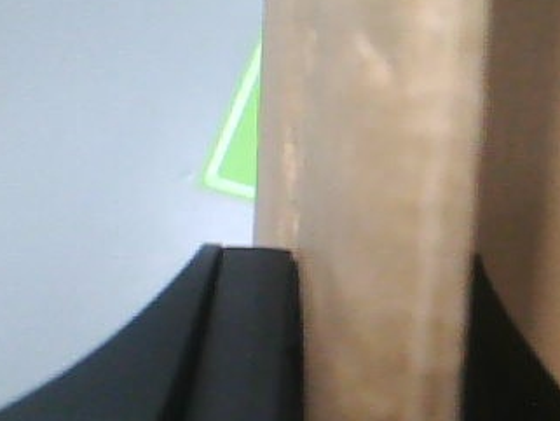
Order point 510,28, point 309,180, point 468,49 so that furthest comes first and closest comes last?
point 510,28, point 309,180, point 468,49

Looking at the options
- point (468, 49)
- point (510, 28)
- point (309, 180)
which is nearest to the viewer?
point (468, 49)

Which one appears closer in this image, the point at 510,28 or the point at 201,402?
the point at 201,402

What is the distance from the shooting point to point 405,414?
7.8 centimetres

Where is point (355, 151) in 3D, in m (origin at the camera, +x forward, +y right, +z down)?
(0.085, 0.007, -0.006)

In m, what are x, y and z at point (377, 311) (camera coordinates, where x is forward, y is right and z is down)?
(0.081, 0.009, 0.009)

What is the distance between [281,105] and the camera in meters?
0.150

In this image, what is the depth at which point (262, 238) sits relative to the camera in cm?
18.4

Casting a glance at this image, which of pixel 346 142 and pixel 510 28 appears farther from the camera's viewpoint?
pixel 510 28

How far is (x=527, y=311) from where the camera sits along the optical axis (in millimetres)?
327

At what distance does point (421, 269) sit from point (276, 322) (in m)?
0.023

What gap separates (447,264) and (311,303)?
2.2 centimetres

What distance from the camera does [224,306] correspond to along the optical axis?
0.100 m

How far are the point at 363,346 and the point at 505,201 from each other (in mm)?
253

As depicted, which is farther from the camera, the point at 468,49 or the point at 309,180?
the point at 309,180

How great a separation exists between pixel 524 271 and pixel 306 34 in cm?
23.1

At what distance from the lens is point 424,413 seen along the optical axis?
78 millimetres

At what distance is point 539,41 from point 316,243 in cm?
24.7

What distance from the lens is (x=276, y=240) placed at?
0.141 m

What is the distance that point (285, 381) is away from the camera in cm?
8.8

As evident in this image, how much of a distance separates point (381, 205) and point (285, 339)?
0.068ft

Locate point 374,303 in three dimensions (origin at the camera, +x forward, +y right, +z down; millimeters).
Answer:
(81, 9, 9)

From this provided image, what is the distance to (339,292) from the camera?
0.088 meters
